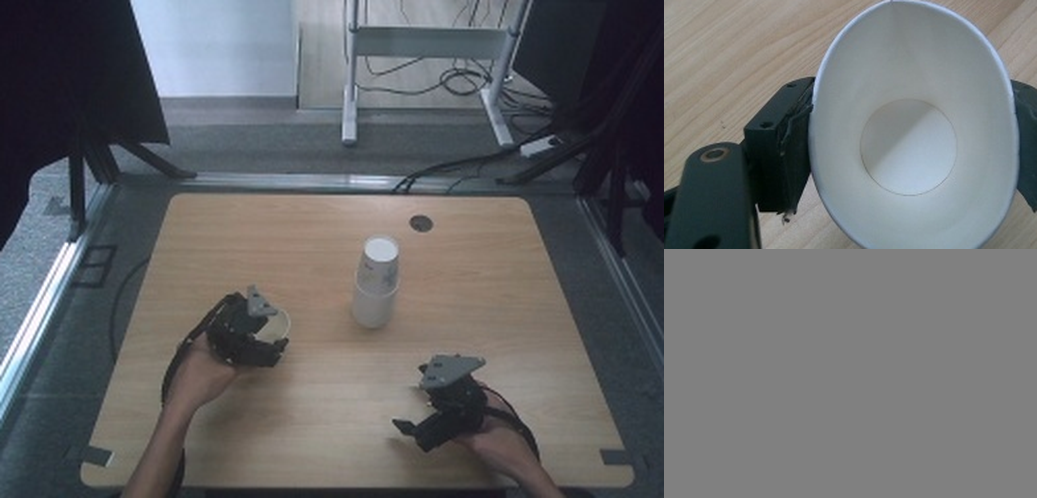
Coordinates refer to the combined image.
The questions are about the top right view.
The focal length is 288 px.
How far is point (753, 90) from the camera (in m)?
0.191
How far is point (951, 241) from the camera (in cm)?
8.6
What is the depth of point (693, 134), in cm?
18.6
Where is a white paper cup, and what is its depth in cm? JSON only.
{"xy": [907, 135], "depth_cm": 14.7}
